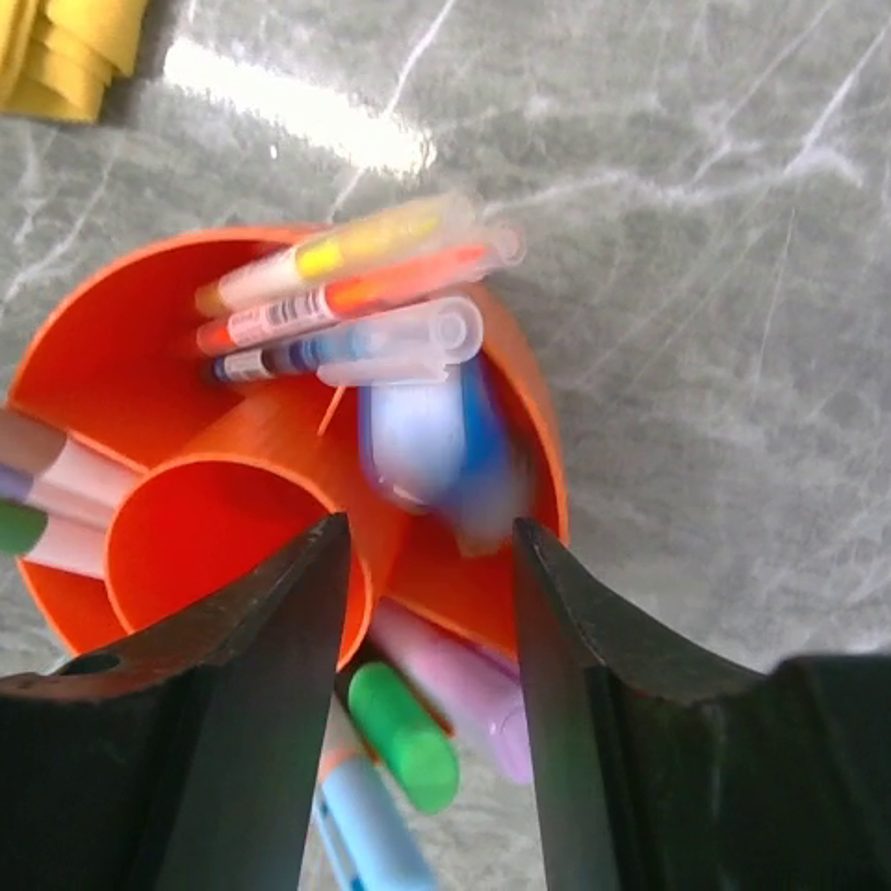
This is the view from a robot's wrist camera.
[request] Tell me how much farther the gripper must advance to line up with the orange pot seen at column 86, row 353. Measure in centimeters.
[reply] 5.5 cm ahead.
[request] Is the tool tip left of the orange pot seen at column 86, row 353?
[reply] no
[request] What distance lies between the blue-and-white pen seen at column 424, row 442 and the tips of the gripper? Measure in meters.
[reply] 0.019 m from the fingertips.
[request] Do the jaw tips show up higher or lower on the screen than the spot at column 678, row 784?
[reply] The jaw tips are higher in the picture.
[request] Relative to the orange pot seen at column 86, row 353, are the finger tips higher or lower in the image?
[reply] The finger tips are lower in the image.
